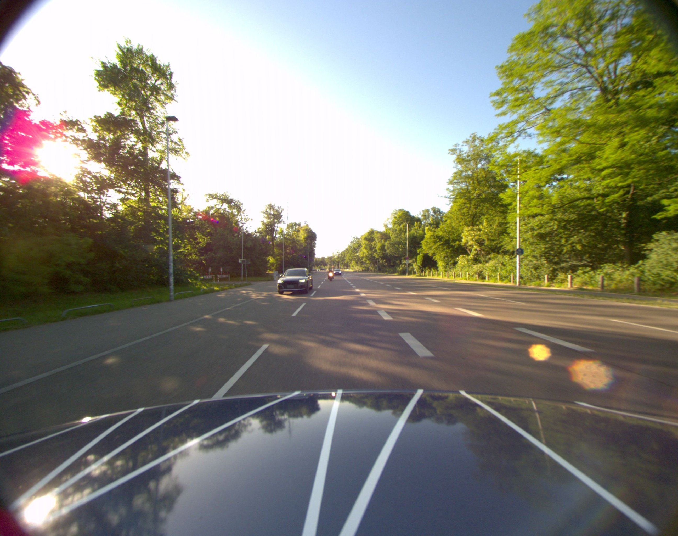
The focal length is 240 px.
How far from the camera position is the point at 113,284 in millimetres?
15467

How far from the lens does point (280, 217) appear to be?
79.2 meters

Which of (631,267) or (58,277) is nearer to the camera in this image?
(58,277)

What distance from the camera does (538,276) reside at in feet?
58.7

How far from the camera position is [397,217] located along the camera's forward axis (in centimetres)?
7341

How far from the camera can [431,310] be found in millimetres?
8809

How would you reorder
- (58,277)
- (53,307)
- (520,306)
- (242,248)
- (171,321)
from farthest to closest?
(242,248) → (58,277) → (53,307) → (520,306) → (171,321)

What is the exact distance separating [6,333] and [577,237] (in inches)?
1114

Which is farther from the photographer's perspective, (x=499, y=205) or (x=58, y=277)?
(x=499, y=205)

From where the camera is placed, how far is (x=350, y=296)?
13768mm

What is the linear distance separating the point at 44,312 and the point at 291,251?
171 ft

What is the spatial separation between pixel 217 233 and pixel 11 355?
38094mm

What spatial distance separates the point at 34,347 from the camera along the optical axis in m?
5.71

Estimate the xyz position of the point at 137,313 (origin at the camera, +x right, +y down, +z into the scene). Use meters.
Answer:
(-8.75, 1.84, 10.27)

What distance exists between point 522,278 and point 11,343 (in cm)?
2663

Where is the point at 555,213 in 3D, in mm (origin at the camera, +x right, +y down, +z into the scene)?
(16119, -4292, 17793)

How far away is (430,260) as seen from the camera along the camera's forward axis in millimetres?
41518

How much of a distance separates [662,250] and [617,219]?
13.8ft

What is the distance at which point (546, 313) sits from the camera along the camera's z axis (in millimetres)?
7753

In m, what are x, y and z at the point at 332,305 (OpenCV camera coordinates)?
(-0.34, 1.57, 10.76)

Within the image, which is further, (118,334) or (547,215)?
(547,215)

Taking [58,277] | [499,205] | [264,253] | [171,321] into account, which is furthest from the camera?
[264,253]

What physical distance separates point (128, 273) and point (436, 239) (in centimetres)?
3478
